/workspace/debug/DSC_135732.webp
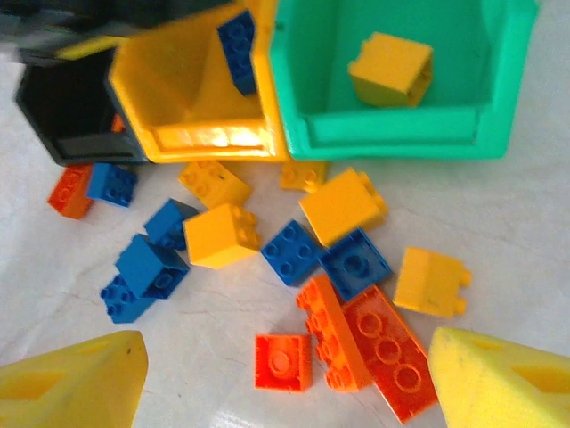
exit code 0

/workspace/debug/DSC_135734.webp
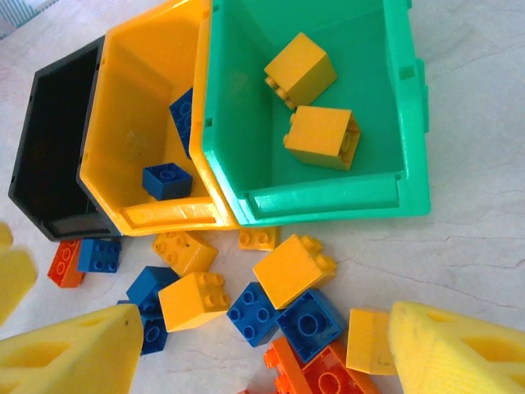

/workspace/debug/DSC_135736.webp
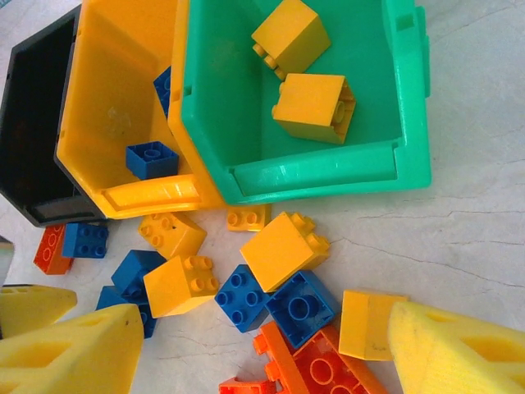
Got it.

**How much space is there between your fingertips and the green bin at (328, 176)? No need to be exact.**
About 10 centimeters.

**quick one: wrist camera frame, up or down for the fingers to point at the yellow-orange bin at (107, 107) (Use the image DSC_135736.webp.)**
Up.

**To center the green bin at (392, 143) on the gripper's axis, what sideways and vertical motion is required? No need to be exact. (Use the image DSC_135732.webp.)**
Right by 6 centimeters, up by 2 centimeters.

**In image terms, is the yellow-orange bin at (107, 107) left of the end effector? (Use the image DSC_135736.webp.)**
Yes.

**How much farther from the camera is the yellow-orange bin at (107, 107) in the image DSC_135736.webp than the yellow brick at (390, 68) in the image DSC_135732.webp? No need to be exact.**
6 centimeters.

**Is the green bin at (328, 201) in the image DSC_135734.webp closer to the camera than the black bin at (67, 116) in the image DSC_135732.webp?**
Yes.

